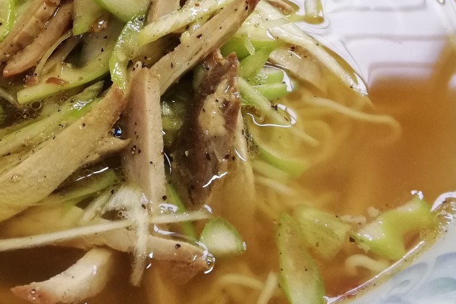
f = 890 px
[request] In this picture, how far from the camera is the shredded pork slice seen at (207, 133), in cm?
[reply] approximately 23.7 cm
